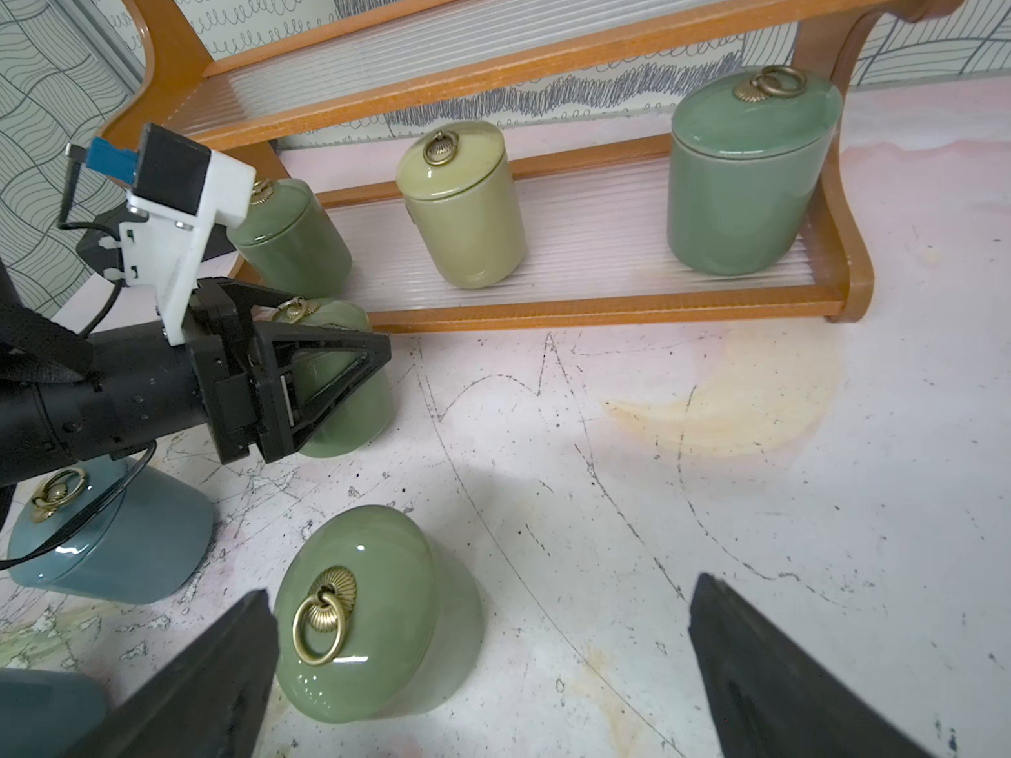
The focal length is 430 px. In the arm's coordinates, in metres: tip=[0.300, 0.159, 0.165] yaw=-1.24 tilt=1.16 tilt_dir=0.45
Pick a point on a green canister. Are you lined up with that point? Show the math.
Green canister: pixel (360, 420)
Spot straight below the gripper: (564, 679)
Gap right in the picture ≈ -0.113 m
Gap up in the picture ≈ 0.131 m
Picture right, in the arm's axes = (cos(yaw), sin(yaw)) = (cos(-1.24), sin(-1.24)) = (0.325, -0.946)
Picture up, in the arm's axes = (-sin(yaw), cos(yaw)) = (0.946, 0.325)
Move = gap right × picture right + gap up × picture up = -0.113 × (0.325, -0.946) + 0.131 × (0.946, 0.325) = (0.087, 0.149) m
Target = tip + move = (0.300, 0.159) + (0.087, 0.149) = (0.387, 0.308) m
Distance to move = √(0.087² + 0.149²) = 0.173 m
Lined up (within 0.02 m)? 0.173 ≥ 0.02, so no
